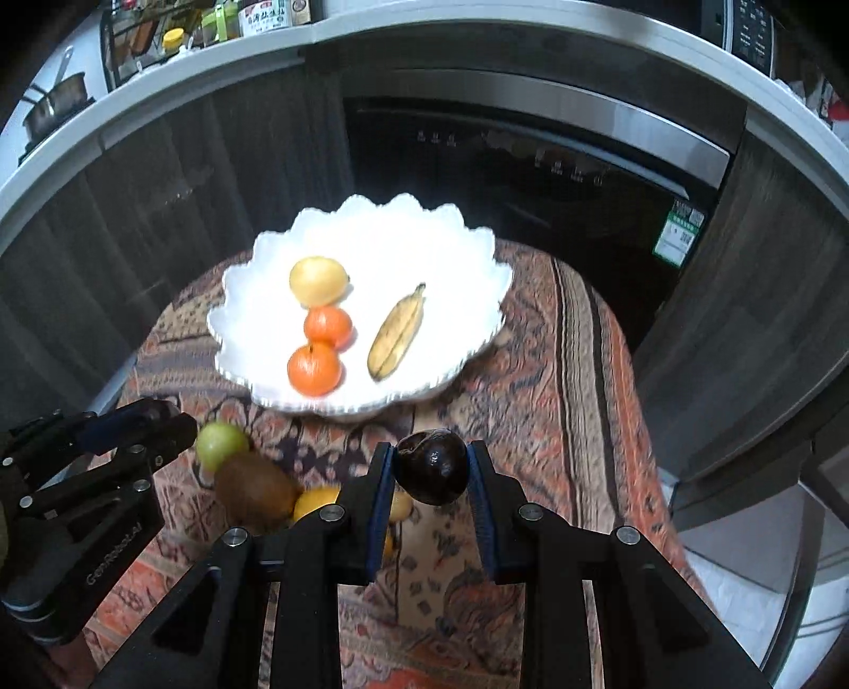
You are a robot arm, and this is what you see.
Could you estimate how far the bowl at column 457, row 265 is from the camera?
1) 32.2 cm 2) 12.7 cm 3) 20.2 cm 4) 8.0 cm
1
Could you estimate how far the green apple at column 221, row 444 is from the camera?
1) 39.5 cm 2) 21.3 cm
2
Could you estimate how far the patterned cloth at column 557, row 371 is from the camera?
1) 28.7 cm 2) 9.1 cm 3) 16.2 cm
1
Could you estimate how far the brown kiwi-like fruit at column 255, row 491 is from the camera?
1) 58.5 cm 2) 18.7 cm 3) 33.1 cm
2
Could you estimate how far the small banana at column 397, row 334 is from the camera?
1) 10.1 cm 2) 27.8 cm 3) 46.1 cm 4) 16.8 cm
2
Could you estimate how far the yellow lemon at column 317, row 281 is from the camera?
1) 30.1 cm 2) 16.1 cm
1
